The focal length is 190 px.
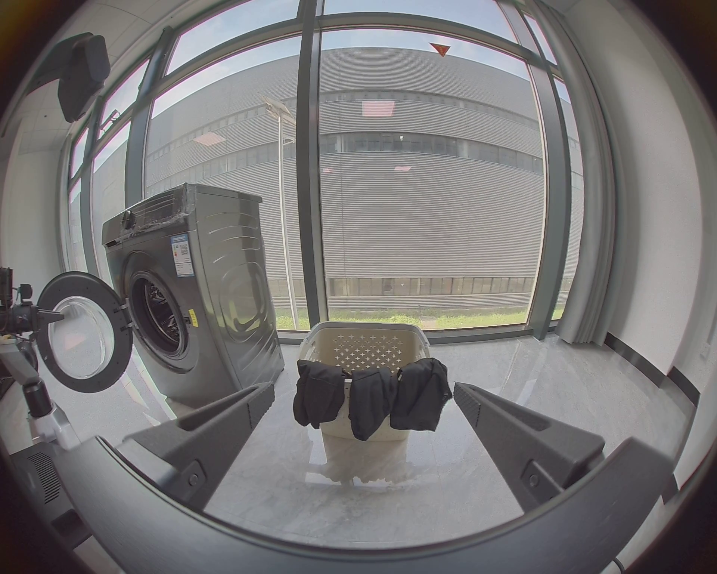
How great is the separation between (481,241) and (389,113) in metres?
0.861

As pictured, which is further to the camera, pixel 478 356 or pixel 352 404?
pixel 478 356

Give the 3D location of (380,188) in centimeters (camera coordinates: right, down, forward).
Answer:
(11.1, -50.3, 92.8)

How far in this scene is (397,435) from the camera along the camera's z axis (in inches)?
21.35

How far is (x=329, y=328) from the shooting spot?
27.60 inches

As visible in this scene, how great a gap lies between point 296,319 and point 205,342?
693mm

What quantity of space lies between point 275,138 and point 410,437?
1.507 meters

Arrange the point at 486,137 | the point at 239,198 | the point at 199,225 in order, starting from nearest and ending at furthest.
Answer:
1. the point at 199,225
2. the point at 239,198
3. the point at 486,137

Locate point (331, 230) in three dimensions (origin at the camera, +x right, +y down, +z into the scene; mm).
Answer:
(-146, -302, 1005)

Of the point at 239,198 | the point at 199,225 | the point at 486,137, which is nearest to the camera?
the point at 199,225

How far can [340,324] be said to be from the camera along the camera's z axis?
2.301 ft

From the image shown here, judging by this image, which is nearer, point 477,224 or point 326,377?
point 326,377

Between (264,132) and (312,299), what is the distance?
3.175 ft

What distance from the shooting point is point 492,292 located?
42.78 inches

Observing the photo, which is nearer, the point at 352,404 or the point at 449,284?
the point at 352,404

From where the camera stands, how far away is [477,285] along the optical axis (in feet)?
3.537

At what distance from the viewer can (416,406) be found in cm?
42.6

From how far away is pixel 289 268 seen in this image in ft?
3.469

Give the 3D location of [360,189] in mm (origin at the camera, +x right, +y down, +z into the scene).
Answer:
(8, -500, 933)

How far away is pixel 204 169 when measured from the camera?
34.95 inches

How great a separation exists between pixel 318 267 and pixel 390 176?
59.6 centimetres

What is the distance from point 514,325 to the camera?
114.6 centimetres

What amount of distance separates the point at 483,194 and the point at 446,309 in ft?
2.333
